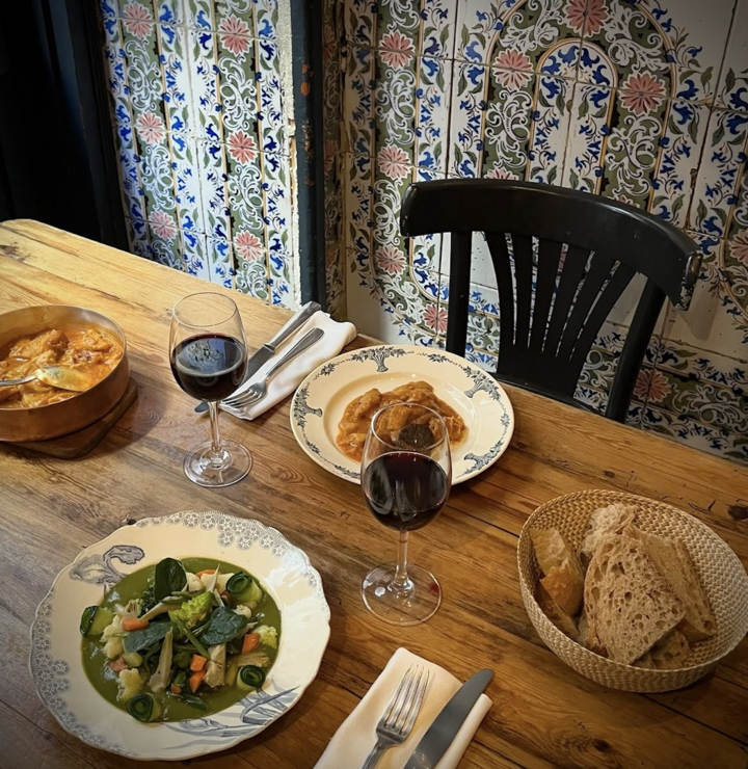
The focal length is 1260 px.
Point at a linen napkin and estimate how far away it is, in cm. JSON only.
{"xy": [297, 364], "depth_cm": 132.7}
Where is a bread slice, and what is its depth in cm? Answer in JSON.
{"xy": [628, 600], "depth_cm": 98.0}
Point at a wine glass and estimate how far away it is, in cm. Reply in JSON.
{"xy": [404, 503], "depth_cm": 98.8}
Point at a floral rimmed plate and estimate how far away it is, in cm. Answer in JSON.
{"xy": [145, 552], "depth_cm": 107.7}
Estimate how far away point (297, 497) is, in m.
1.165
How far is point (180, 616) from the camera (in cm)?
99.5
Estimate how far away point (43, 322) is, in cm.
132.2
